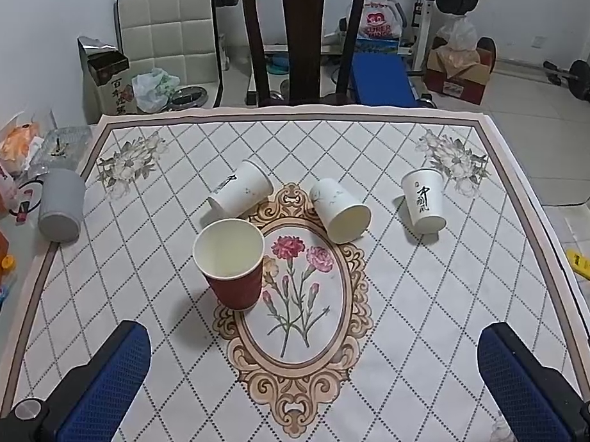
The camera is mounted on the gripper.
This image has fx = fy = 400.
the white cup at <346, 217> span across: 2.4 inches.
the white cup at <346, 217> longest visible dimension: 4.1 inches.
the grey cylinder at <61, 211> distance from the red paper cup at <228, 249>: 12.5 inches.
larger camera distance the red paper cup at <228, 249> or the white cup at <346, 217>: The white cup.
